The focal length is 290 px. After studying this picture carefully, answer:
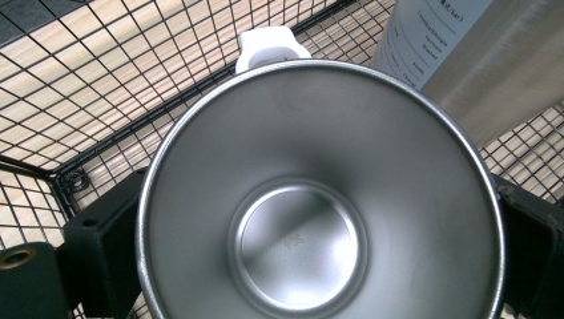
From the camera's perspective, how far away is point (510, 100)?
0.361 feet

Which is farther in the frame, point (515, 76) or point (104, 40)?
point (104, 40)

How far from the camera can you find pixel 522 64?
94mm

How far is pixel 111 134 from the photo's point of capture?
189 millimetres

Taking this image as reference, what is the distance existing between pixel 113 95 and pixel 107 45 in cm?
4.2

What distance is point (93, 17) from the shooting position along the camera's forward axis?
8.65 inches

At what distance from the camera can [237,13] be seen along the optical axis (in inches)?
8.80

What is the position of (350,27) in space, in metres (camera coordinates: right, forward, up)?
(0.052, 0.218, 0.100)

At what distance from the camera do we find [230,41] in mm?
215

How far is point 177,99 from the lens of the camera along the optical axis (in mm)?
197

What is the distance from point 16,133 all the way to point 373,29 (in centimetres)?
26.3

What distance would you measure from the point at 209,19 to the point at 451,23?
0.178 m

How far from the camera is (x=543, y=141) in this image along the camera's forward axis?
0.639ft

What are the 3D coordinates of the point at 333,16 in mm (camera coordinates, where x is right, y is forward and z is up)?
(39, 220, 109)

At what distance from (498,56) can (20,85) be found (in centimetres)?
28.3

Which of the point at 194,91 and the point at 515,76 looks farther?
the point at 194,91

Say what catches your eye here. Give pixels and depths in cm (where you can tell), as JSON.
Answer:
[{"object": "cup", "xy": [319, 200]}, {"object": "white handle", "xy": [266, 43]}, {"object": "canister", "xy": [479, 60], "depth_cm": 9.9}]

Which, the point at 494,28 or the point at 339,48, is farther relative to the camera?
the point at 339,48
